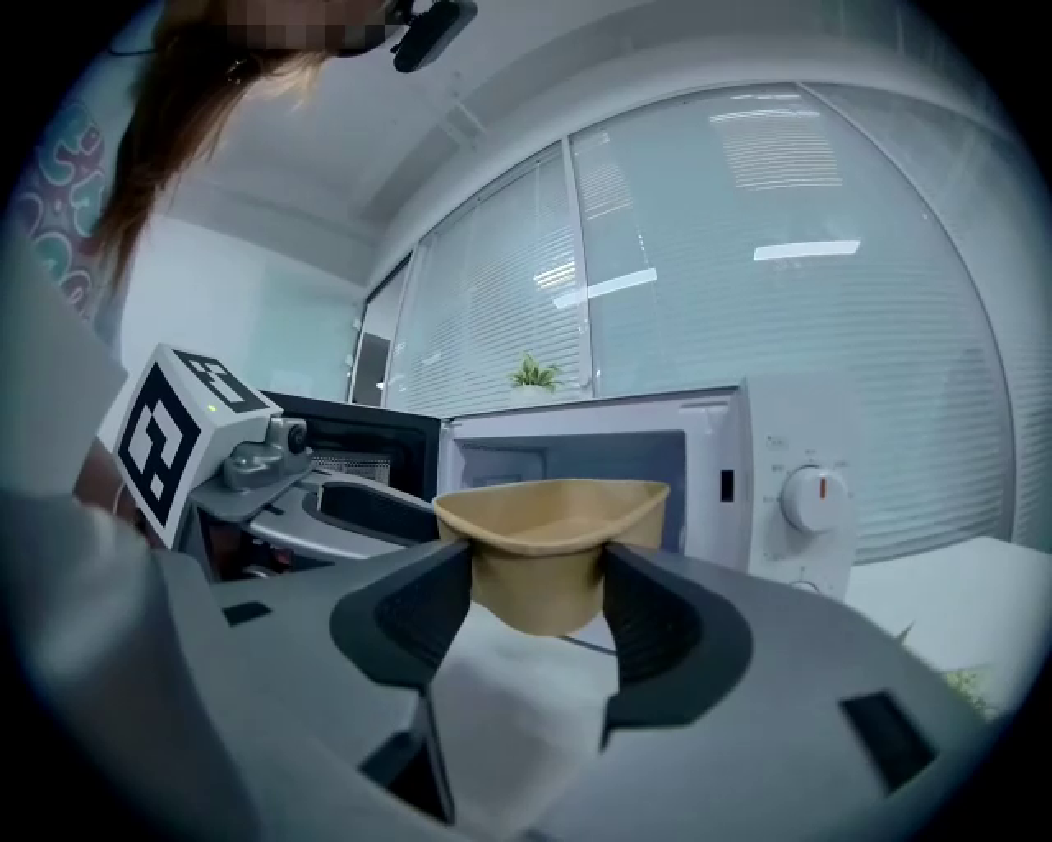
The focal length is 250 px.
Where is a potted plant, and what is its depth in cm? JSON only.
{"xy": [535, 383], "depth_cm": 34.4}
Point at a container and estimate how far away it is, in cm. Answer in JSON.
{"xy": [510, 527], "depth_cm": 15.2}
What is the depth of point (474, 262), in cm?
92.7
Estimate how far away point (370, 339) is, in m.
1.842
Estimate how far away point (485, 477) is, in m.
0.411
